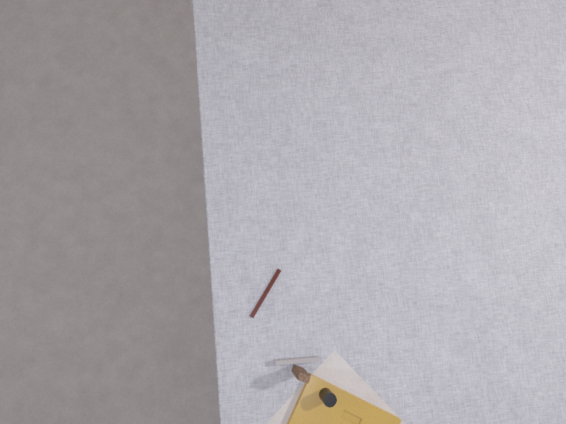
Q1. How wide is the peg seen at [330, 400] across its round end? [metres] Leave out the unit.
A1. 0.027

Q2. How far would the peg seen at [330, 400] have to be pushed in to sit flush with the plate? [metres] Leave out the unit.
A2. 0.042

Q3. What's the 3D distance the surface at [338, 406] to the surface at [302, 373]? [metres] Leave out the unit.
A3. 0.135

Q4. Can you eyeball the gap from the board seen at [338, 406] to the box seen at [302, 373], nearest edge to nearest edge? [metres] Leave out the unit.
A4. 0.014

